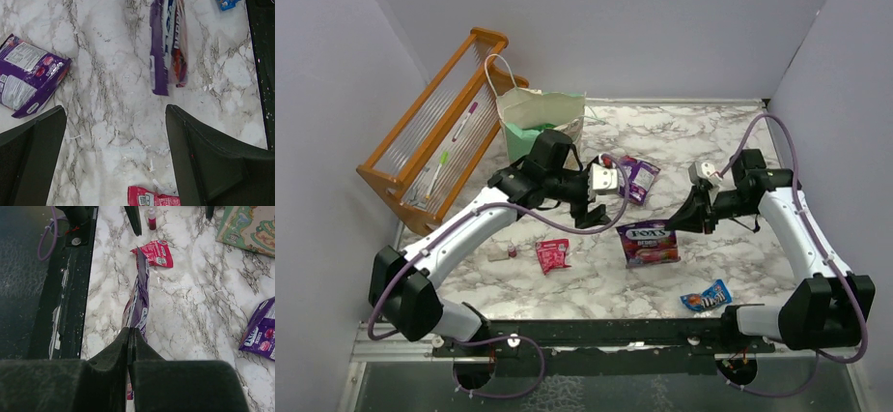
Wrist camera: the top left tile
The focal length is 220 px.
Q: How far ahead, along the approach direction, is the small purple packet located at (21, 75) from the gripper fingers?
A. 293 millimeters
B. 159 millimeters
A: B
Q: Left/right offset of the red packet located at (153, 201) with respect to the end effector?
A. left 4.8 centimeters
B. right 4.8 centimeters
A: B
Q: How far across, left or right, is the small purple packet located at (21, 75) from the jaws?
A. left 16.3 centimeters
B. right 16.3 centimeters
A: A
